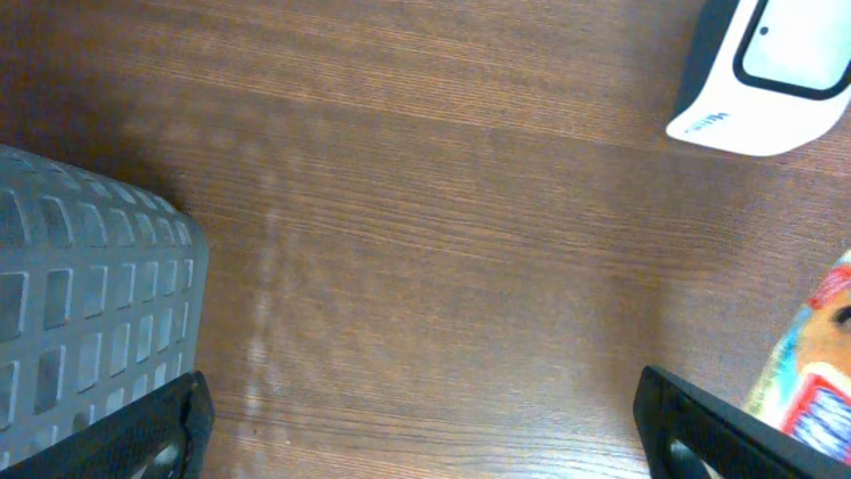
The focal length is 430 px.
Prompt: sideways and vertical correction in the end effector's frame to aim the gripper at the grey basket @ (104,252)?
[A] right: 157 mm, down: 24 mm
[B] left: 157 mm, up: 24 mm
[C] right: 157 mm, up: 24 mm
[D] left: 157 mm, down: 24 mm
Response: [D]

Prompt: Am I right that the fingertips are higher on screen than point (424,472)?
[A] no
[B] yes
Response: [B]

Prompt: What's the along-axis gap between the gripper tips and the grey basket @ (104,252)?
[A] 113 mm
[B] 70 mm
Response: [A]

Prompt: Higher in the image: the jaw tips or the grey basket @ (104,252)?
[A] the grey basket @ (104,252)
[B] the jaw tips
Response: [A]

